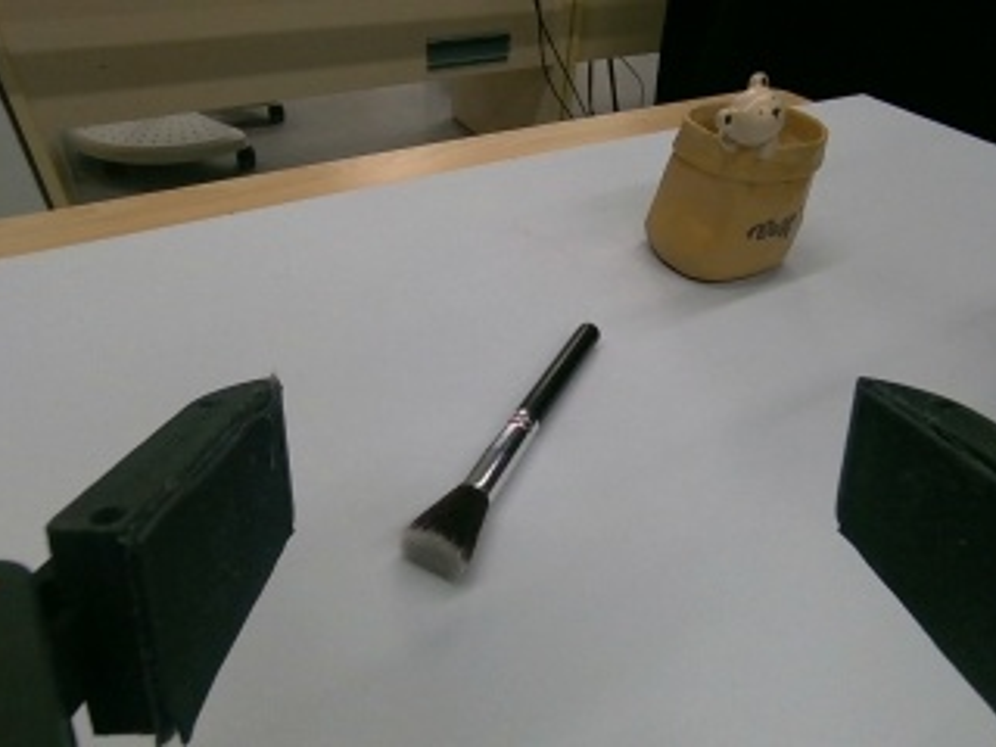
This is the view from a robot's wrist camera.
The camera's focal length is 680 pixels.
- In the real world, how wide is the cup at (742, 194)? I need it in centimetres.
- 7cm.
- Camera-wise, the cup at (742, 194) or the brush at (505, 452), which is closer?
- The brush.
